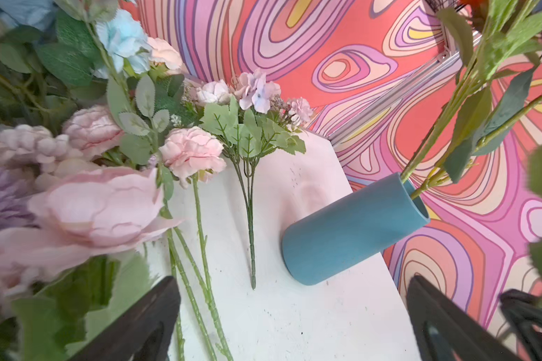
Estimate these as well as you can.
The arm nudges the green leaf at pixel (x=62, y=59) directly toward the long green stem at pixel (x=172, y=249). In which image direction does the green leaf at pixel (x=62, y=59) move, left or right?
right
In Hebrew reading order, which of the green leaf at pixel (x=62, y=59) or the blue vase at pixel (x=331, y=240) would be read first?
the blue vase
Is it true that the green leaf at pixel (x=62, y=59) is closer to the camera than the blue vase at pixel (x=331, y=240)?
yes
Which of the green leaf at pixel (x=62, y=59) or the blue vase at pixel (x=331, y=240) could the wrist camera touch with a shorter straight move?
the green leaf
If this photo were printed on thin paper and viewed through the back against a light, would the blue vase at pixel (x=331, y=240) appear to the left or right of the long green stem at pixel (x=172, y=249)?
left
